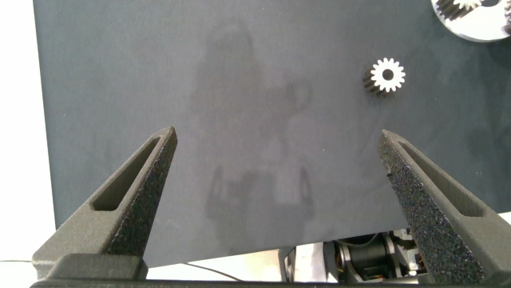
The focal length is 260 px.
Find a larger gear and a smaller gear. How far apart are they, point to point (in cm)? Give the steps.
Larger gear: pixel (449, 12), depth ≈ 33.8 cm
Smaller gear: pixel (384, 78), depth ≈ 33.2 cm
Gap in the image plane ≈ 12.7 cm
Depth gap = 33.8 - 33.2 = 0.6 cm
Distance = sqrt(gap in the image plane^2 + depth gap^2) = sqrt(12.7^2 + 0.6^2) = 12.7 cm
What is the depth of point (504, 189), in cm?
33.6
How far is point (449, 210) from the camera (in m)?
0.079
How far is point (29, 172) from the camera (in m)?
0.328
